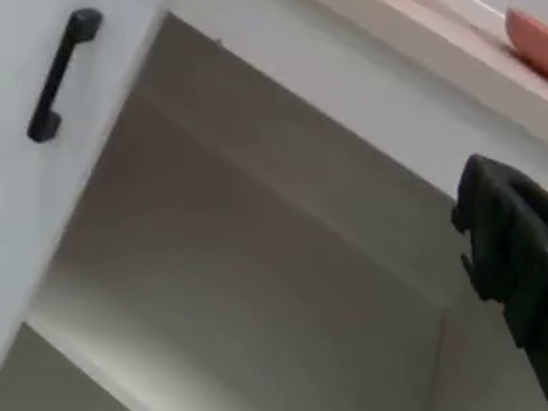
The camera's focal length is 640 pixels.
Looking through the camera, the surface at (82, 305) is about 549 mm away.
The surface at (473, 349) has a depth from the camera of 706 mm.
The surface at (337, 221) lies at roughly 887 mm from the camera.
